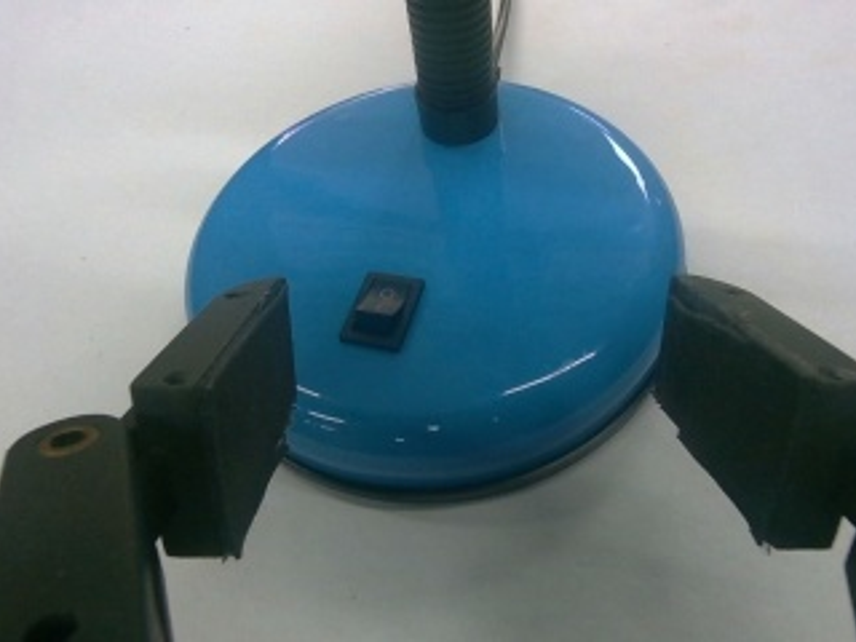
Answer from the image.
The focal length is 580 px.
**The black switch seen at (378, 319): how wide? Answer in a sentence.**
My estimate is 14 mm.

